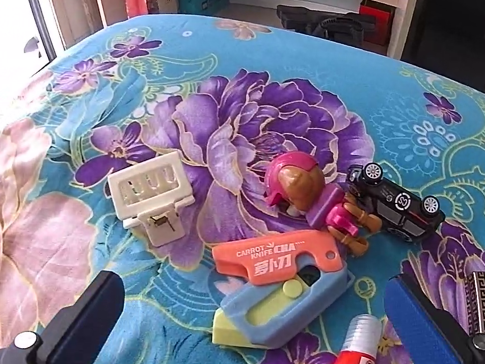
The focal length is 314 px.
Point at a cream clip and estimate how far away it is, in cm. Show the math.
Position in the image: (152, 195)
Edge pixels: (141, 163), (169, 242)
Size in the image = √((169 - 141)² + (242 - 163)²) = 84 px
Actual size ≈ 5.4 cm
Depth = focal length · actual size / size in the image = 314 · 5.4 / 84 = 20.2 cm
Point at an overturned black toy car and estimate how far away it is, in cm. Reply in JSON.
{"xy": [397, 203], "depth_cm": 18.0}
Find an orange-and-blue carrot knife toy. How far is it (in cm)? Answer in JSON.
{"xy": [280, 284], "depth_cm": 15.9}
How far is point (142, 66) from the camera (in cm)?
32.2
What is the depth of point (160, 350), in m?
0.147
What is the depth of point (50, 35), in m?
1.151
